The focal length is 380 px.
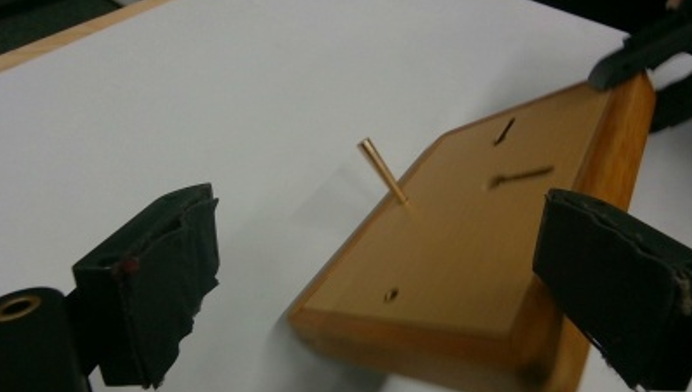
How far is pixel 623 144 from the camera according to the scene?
14.4cm

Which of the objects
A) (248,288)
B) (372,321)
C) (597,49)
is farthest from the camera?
(597,49)

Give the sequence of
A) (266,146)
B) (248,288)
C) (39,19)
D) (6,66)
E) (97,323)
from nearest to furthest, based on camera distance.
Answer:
1. (97,323)
2. (248,288)
3. (266,146)
4. (6,66)
5. (39,19)

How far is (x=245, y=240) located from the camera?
0.213 metres

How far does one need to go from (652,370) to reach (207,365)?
0.541ft

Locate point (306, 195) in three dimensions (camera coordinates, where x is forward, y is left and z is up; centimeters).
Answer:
(23.7, 2.5, 0.1)

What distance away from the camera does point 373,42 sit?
357 mm

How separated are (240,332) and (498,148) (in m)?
0.159

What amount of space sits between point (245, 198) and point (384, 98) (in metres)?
0.144

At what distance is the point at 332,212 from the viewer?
0.759 ft

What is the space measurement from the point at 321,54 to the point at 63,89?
202mm

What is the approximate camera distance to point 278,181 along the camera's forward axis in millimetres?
241

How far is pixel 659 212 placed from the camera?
26.4 centimetres

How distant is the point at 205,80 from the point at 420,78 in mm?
180

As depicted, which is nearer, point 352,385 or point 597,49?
point 352,385

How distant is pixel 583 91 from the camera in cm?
18.6

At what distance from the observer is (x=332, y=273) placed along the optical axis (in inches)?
7.52

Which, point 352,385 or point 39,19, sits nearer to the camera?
point 352,385

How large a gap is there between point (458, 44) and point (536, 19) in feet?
0.424

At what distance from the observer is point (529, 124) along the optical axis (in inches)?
7.66

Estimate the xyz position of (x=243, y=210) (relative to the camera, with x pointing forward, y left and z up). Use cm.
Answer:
(22.4, 6.1, -0.9)

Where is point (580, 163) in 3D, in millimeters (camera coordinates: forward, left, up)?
(141, -88, 12)

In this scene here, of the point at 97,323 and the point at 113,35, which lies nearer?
the point at 97,323
